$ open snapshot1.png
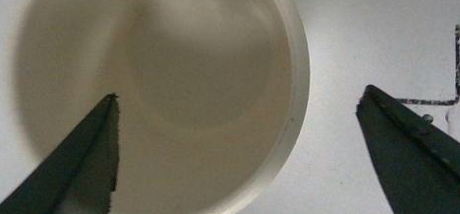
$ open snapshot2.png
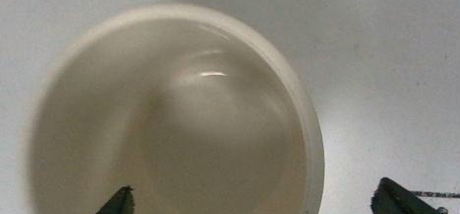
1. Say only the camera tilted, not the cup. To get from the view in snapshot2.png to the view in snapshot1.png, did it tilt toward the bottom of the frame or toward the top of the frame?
Toward the bottom of the frame
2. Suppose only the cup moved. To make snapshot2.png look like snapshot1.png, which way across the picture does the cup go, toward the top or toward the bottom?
Toward the top
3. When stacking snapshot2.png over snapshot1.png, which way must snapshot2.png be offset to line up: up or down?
Up
